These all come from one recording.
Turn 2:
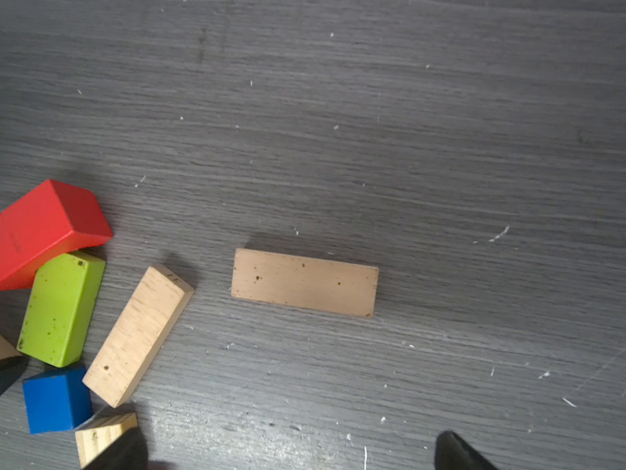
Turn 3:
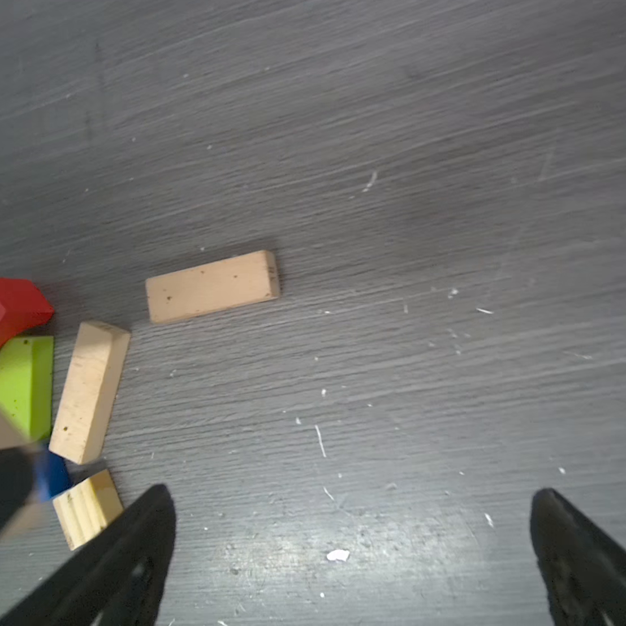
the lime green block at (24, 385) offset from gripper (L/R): 20.1 cm to the left.
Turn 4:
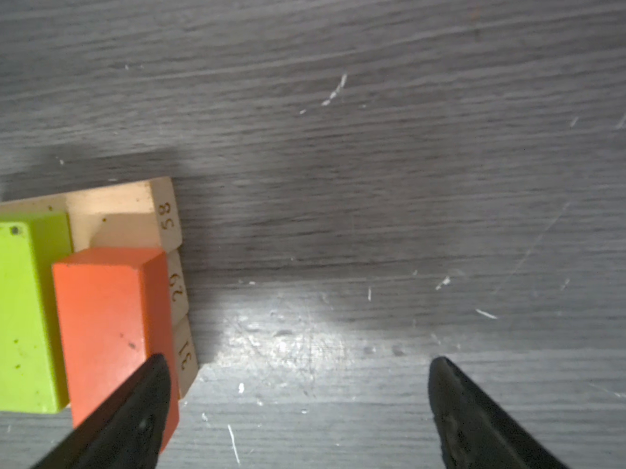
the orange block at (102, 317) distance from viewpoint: 9.1 cm.
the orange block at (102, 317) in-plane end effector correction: 5.7 cm to the left, 1.6 cm up.
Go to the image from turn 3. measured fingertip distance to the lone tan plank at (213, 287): 14.7 cm.
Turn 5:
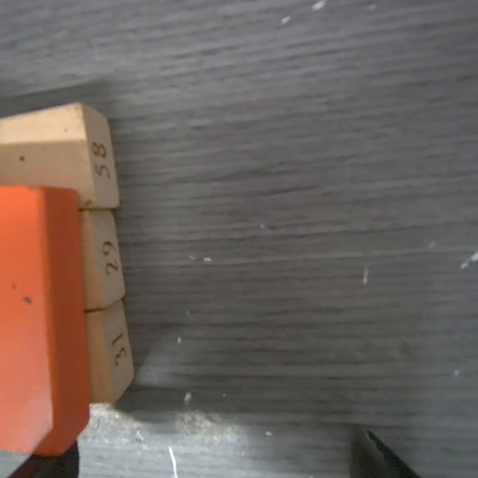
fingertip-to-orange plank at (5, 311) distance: 6.4 cm.
